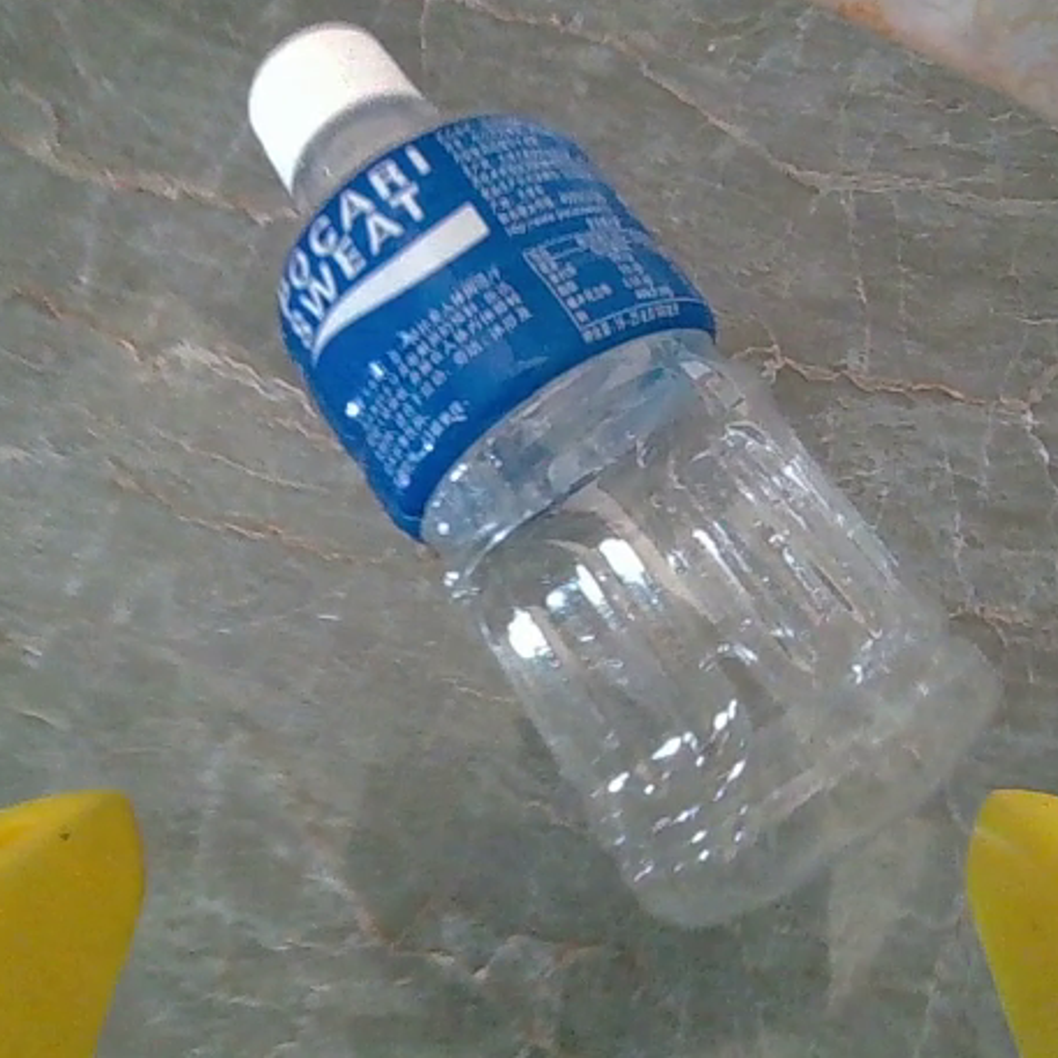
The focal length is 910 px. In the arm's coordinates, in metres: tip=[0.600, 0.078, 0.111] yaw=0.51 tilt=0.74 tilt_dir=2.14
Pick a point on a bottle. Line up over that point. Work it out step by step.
Bottle: at (718, 654)
Where the gripper would land: (577, 802)
Error right in the picture ≈ 0.021 m
Error up in the picture ≈ 0.021 m
Picture right, in the arm's axes = (cos(yaw), sin(yaw)) = (cos(0.51), sin(0.51)) = (0.873, 0.488)
Picture up, in the arm's axes = (-sin(yaw), cos(yaw)) = (-0.488, 0.873)
Move = error right × picture right + error up × picture up = 0.021 × (0.873, 0.488) + 0.021 × (-0.488, 0.873) = (0.008, 0.029) m
New position = tip + move = (0.600, 0.078) + (0.008, 0.029) = (0.608, 0.107) m
Length of the move = √(0.008² + 0.029²) = 0.030 m
Already lined up (within 0.02 m)? 0.030 ≥ 0.02, so no
